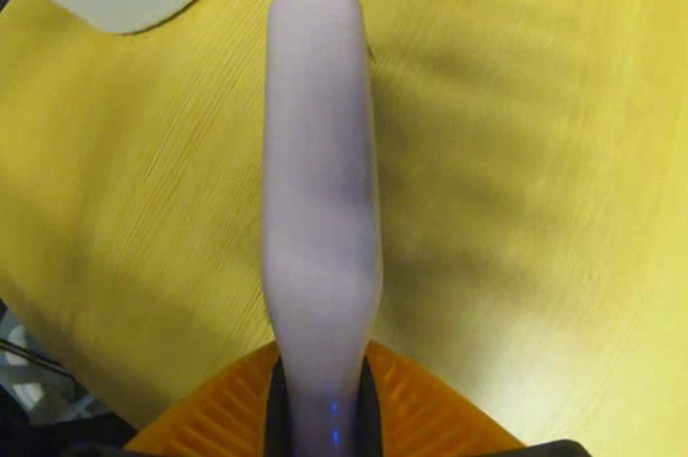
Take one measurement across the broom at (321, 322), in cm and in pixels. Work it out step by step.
True size ~ 2.5 cm
Endpoints: (270, 322), (371, 322)
Size in the image = 371 - 270 = 101 px
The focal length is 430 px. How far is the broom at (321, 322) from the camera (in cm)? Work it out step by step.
Distance from the camera = focal length * true size / size in the image = 430 * 2.5 / 101 = 10.6 cm
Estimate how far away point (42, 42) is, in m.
0.303
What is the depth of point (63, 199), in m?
0.248
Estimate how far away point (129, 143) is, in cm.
24.0
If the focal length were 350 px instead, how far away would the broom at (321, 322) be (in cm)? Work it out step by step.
Distance from the camera = focal length * true size / size in the image = 350 * 2.5 / 101 = 8.7 cm
